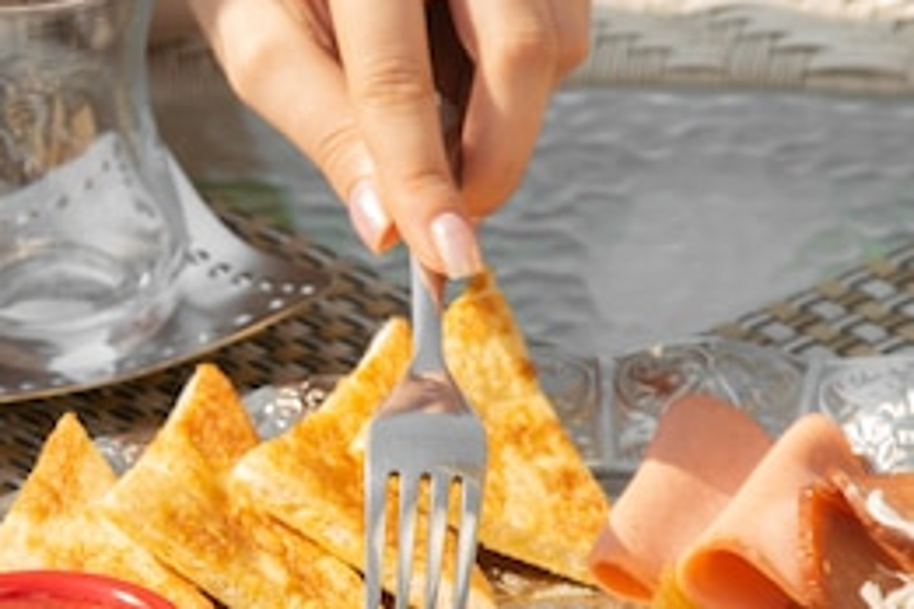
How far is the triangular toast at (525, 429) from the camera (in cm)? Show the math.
Opposite edges: (446, 305), (587, 582)
Real size ≈ 6.8 cm
Size in the image = sqrt((587 - 446)^2 + (582 - 305)^2) = 311 px
Focal length ≈ 5020 px
Depth = focal length * real size / size in the image = 5020 * 6.8 / 311 = 109.8 cm
